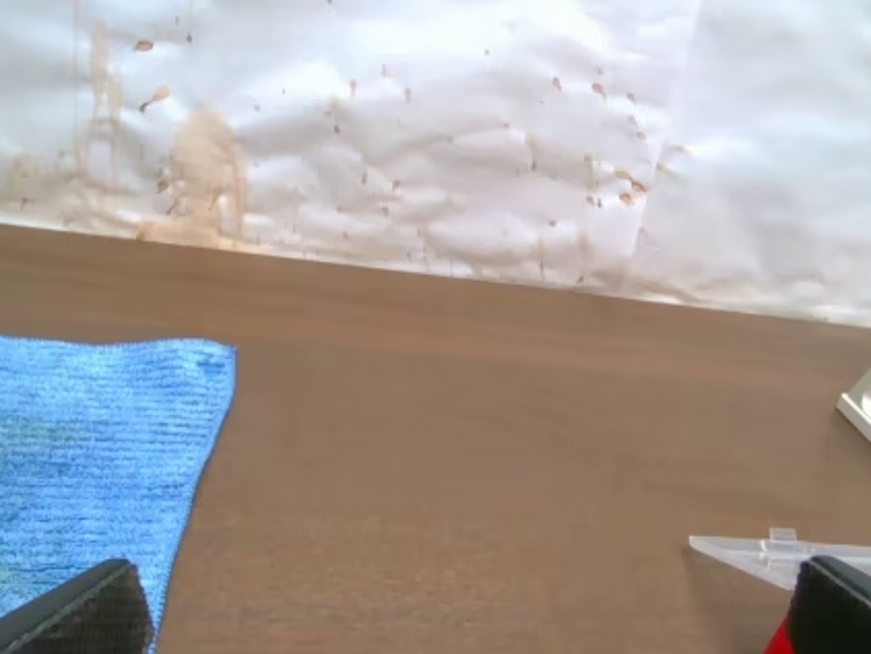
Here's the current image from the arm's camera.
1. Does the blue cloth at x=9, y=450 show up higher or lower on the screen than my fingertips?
The blue cloth at x=9, y=450 is higher in the 2D image.
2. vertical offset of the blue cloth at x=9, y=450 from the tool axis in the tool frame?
It's 12.5cm down.
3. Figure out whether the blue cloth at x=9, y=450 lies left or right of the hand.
My answer: left.
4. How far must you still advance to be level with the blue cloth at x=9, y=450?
20.0cm along the approach axis.
